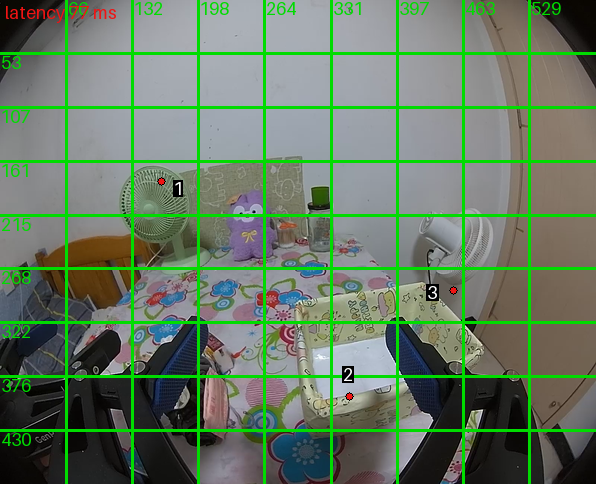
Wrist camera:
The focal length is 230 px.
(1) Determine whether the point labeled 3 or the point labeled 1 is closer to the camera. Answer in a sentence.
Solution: The point labeled 1 is closer to the camera.
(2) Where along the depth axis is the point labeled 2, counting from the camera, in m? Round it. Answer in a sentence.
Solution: Its depth is about 0.16 m.
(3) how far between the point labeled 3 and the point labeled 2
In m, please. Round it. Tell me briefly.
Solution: Close to 1.14 m.
